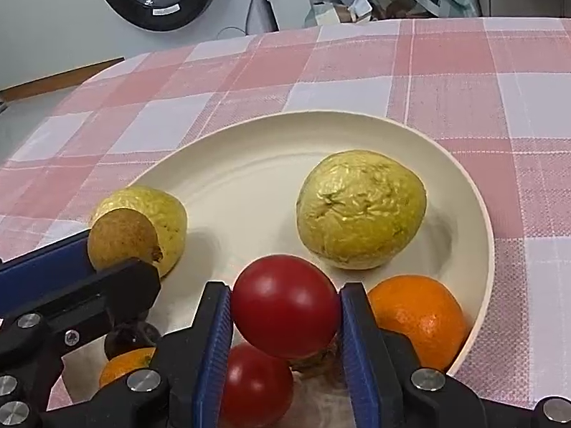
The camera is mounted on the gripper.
- How far off is the red tomato seen at (x=284, y=304) from whoever took this picture? Use inches. Tell me briefly.
- Depth: 4.3 inches.
- would the red tomato seen at (x=284, y=304) be more than 3 inches across
Answer yes or no.
- No.
- Distance of the small brown fruit seen at (x=125, y=233) from the lens? Use inches. Tell me briefly.
- 5.9 inches from the camera.
